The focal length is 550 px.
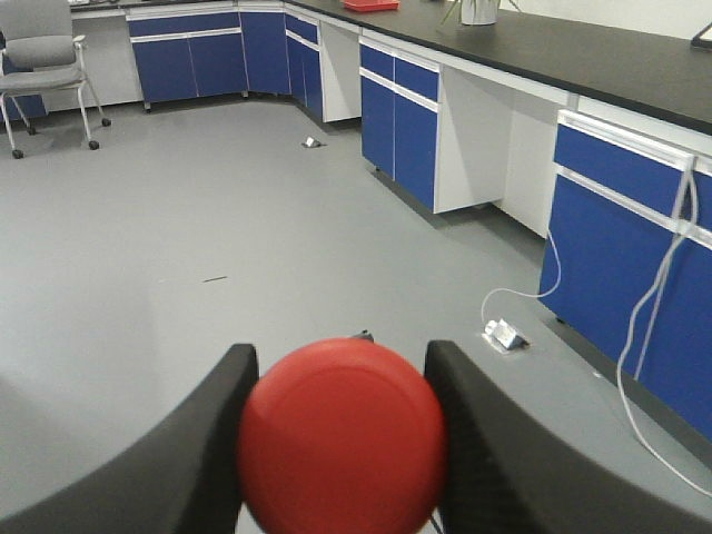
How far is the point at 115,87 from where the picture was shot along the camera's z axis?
4188 millimetres

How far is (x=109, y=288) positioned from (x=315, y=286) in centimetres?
75.6

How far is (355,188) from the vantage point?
272.3 centimetres

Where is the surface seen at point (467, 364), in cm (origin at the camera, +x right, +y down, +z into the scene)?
(2.4, 2.3, 10.5)

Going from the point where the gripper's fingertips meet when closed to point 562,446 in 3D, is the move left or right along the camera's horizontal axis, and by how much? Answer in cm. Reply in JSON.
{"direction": "right", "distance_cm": 3.1}

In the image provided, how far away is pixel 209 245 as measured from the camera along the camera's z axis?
2.276 metres

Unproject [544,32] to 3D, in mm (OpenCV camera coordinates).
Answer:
(703, -739, 1950)

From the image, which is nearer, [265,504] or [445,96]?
[265,504]

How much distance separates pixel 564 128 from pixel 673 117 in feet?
1.035

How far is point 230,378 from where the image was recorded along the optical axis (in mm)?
98

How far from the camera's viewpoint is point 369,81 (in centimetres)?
259.5

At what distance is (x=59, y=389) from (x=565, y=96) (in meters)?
1.583

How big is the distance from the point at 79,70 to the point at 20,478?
9.317 ft

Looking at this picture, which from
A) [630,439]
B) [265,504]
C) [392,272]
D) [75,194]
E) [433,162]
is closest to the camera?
[265,504]

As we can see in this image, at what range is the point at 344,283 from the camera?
1.983 meters

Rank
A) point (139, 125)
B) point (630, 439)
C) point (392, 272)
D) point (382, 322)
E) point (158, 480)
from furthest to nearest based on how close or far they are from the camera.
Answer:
1. point (139, 125)
2. point (392, 272)
3. point (382, 322)
4. point (630, 439)
5. point (158, 480)

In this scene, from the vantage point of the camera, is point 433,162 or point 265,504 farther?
point 433,162

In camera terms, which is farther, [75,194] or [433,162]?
[75,194]

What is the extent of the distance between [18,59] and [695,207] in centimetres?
381.4

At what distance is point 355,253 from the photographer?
2169 millimetres

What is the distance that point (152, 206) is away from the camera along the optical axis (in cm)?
263.2

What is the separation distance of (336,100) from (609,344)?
2430 millimetres

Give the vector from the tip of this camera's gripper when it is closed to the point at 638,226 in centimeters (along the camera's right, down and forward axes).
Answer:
(67.5, -6.8, 115.7)

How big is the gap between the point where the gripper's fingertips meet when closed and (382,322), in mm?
1673

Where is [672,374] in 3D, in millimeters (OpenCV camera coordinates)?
(760, 305, 1287)

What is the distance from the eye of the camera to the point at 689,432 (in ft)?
4.433

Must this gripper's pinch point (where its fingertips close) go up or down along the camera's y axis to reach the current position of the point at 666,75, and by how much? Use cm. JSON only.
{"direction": "up", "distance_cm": 44.0}
